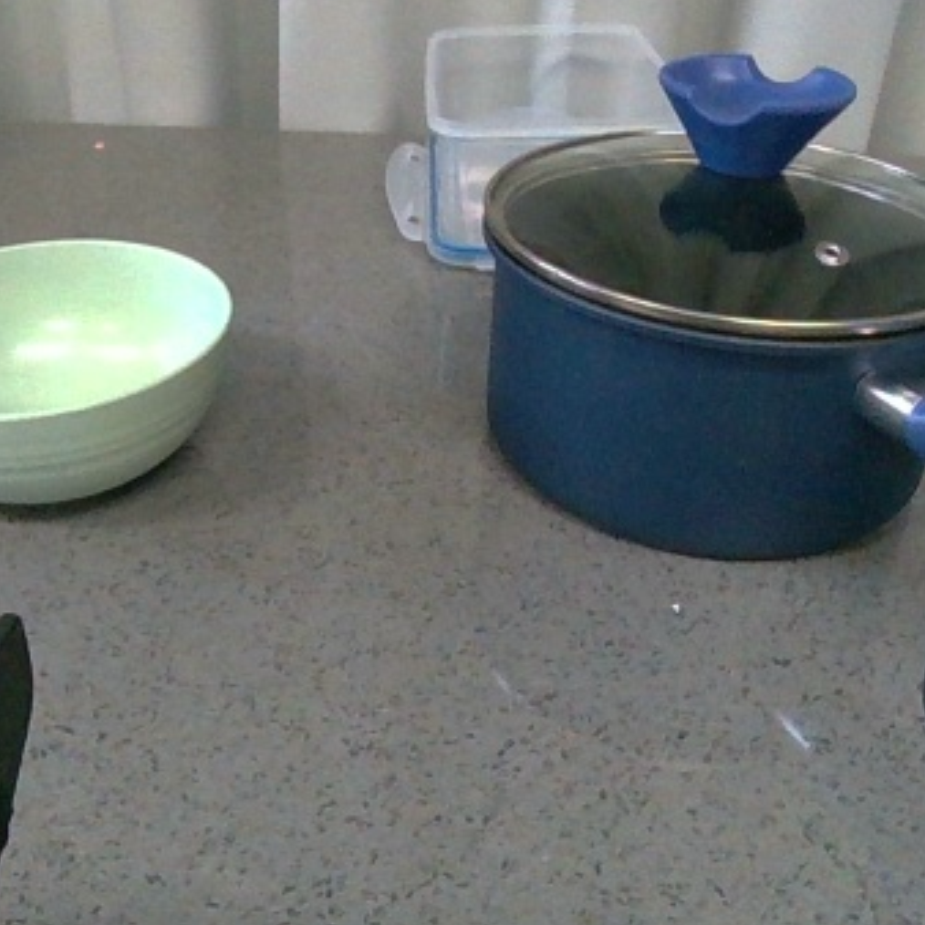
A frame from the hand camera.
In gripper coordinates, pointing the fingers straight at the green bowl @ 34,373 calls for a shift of 14 cm to the left and 14 cm down.
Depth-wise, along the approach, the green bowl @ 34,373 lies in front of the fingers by 30 cm.
